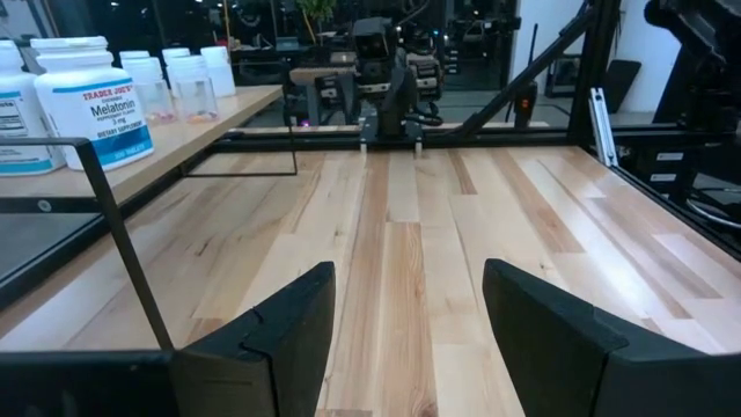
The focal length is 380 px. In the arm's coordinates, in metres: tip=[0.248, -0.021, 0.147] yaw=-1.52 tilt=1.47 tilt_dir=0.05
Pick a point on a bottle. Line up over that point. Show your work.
Bottle: at (86, 92)
Where the gripper would land: below the picture
Offset right in the picture ≈ -0.197 m
Offset up in the picture ≈ 0.158 m
Picture right, in the arm's axes = (cos(yaw), sin(yaw)) = (cos(-1.52), sin(-1.52)) = (0.051, -0.999)
Picture up, in the arm's axes = (-sin(yaw), cos(yaw)) = (0.999, 0.051)
Move = offset right × picture right + offset up × picture up = -0.197 × (0.051, -0.999) + 0.158 × (0.999, 0.051) = (0.148, 0.205) m
New position = tip + move = (0.248, -0.021) + (0.148, 0.205) = (0.396, 0.184) m
Distance to move = √(0.148² + 0.205²) = 0.253 m
Lined up before the move (within 0.02 m)? 0.253 ≥ 0.02, so no
